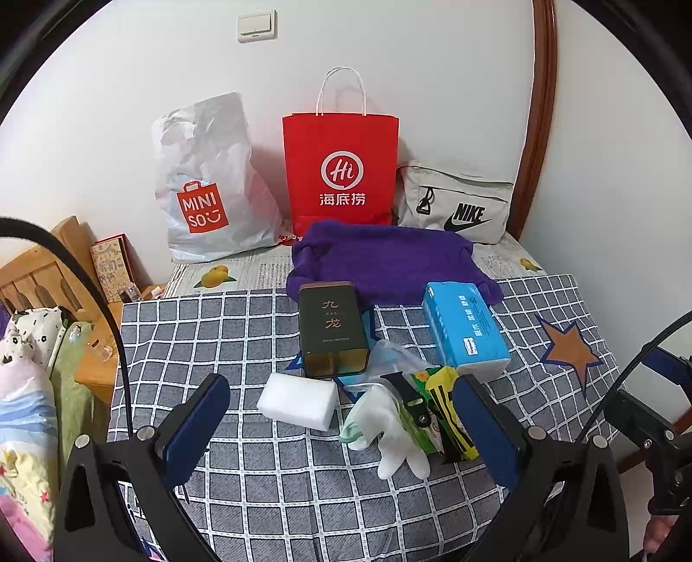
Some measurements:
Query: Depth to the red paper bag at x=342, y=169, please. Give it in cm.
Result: 49.5
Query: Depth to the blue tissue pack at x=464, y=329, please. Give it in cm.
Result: 33.3
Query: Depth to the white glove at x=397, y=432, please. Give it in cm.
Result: 23.5
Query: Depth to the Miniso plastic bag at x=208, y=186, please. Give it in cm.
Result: 39.0
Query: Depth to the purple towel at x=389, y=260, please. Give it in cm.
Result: 53.3
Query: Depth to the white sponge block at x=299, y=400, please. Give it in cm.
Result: 27.4
